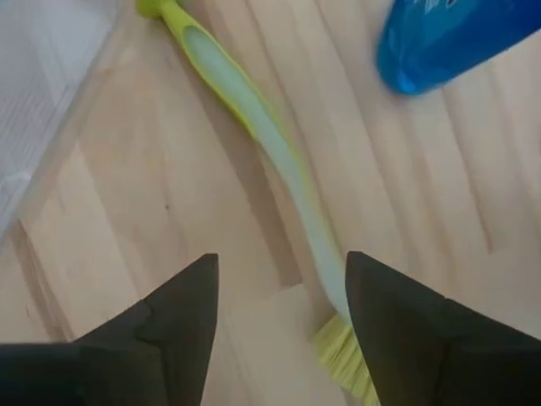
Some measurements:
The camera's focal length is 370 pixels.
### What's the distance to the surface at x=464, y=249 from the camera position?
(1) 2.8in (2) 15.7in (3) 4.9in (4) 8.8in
(4)

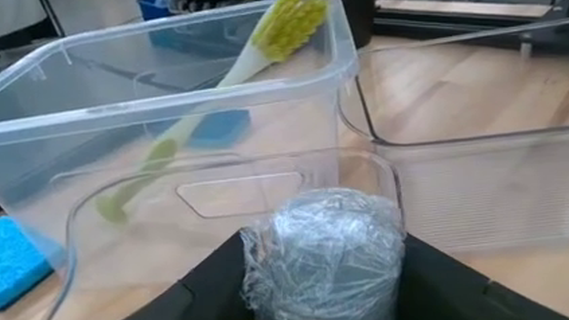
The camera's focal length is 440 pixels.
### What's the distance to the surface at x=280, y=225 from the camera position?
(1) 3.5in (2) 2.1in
(1)

